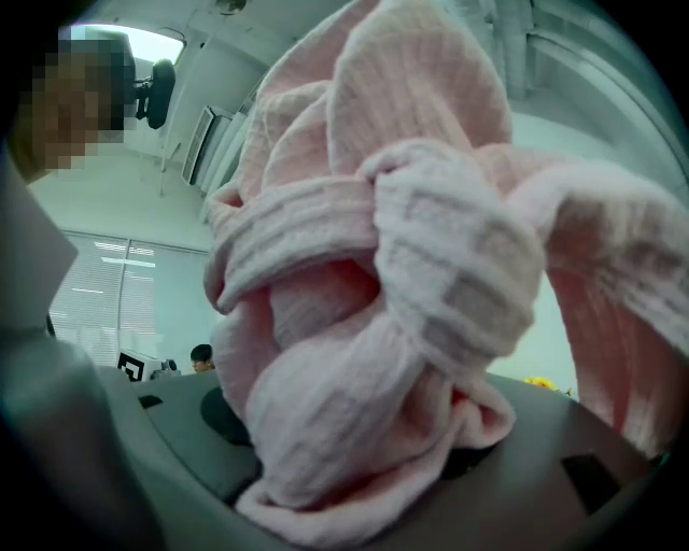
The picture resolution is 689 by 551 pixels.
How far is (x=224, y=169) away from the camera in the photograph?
1.22 meters

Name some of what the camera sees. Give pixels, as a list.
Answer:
- pink clothes [378, 281]
